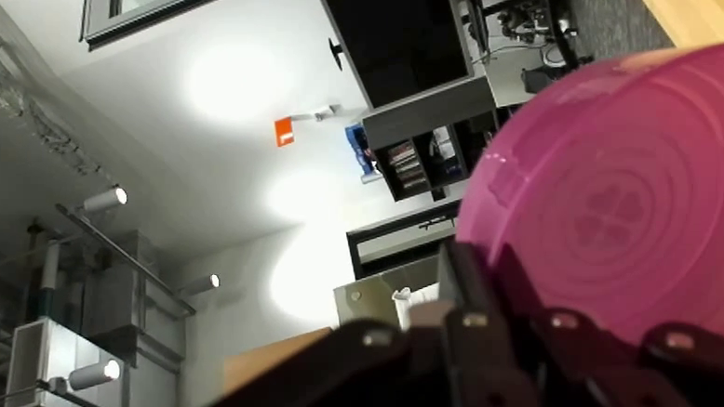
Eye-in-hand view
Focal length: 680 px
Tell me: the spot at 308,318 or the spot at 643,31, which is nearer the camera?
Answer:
The spot at 643,31
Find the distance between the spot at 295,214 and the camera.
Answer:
5.79 metres
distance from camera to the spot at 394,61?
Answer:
4.59 metres
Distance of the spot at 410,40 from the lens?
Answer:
4.49 metres
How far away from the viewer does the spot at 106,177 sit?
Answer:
4.97 metres
